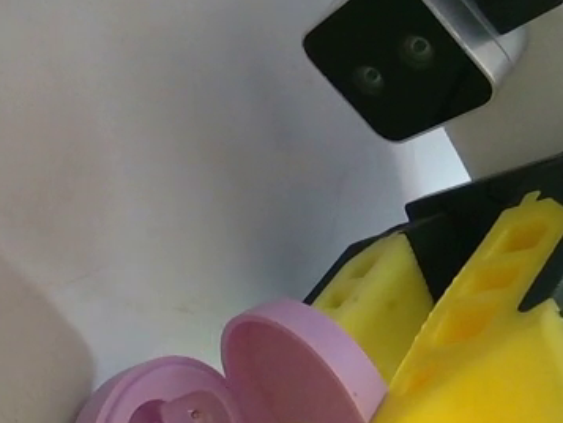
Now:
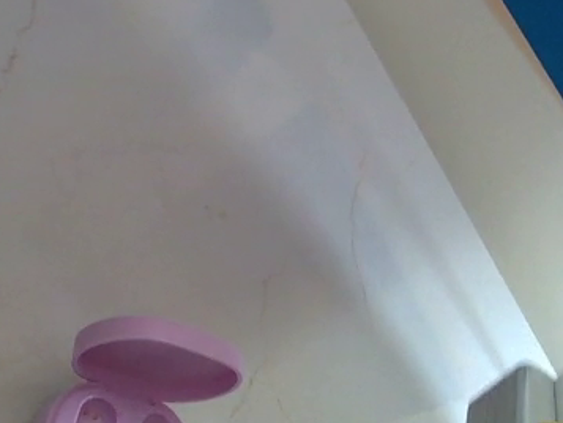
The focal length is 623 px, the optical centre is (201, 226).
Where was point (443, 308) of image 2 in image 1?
hidden
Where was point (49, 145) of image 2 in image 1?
out of view
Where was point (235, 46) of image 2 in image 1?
out of view
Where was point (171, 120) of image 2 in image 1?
out of view
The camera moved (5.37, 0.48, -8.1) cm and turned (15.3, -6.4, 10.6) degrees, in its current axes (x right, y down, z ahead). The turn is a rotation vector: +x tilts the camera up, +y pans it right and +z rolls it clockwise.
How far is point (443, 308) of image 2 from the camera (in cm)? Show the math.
In image 1: hidden, so can't triangulate
Estimated depth: about 48.7 cm
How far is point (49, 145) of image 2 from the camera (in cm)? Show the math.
In image 1: out of view, so can't triangulate
Estimated depth: about 26.2 cm
